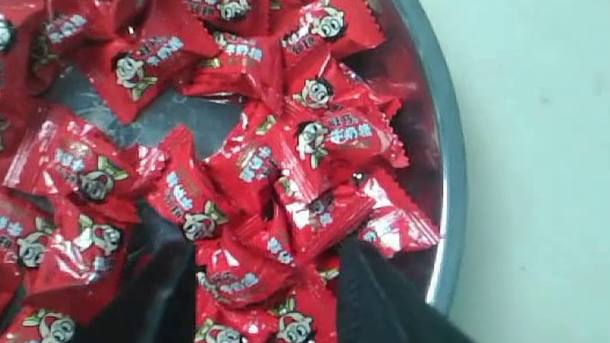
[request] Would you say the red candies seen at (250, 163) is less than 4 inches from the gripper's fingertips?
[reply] yes
